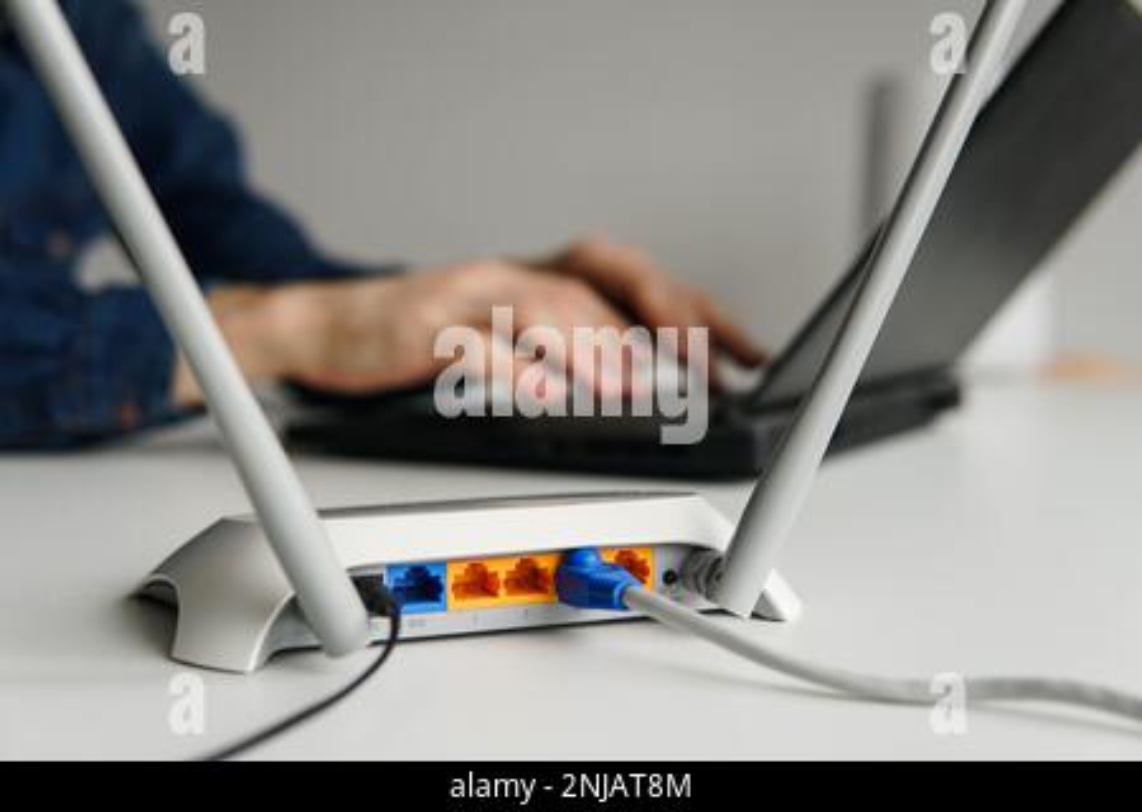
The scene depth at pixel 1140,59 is 74.7 centimetres.
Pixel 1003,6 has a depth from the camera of 52.7 centimetres.
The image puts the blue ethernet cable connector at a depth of 53.8 centimetres.
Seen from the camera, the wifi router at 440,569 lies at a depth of 53.3 centimetres.
